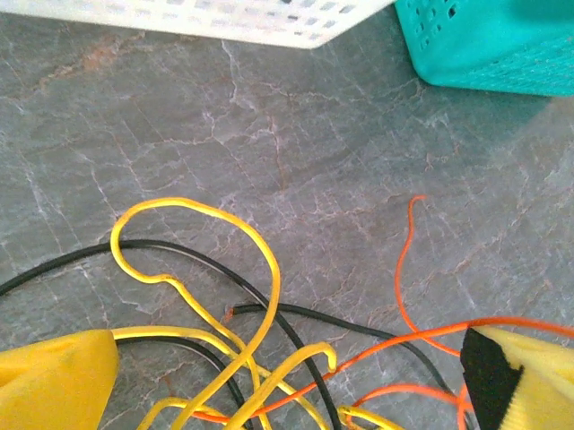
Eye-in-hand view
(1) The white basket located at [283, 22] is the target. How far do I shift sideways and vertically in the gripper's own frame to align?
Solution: 0.2 cm left, then 8.2 cm up
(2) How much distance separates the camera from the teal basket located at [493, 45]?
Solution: 18.5 cm
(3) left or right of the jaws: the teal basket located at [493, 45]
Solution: right
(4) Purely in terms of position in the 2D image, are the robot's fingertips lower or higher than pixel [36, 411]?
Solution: higher
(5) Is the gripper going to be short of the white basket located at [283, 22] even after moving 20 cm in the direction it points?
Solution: no
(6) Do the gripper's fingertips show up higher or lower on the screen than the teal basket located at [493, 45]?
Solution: lower
